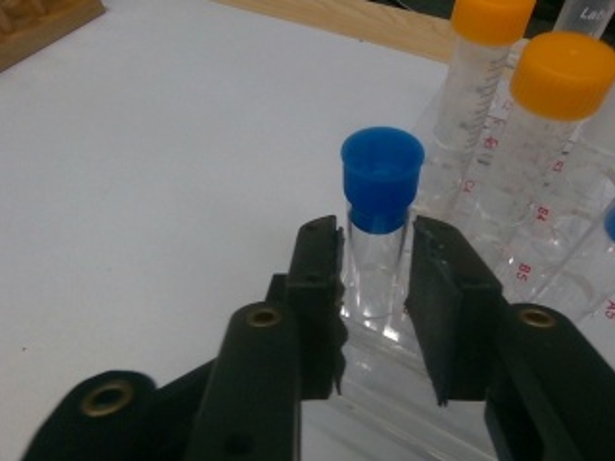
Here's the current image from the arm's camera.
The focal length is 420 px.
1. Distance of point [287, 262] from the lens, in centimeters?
20.5 cm
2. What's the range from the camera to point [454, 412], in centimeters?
15.5 cm
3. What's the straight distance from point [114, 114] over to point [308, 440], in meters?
0.237 m
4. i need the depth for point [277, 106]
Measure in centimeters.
27.7 cm
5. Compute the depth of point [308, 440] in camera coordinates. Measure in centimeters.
15.8 cm
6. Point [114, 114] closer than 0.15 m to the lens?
nope
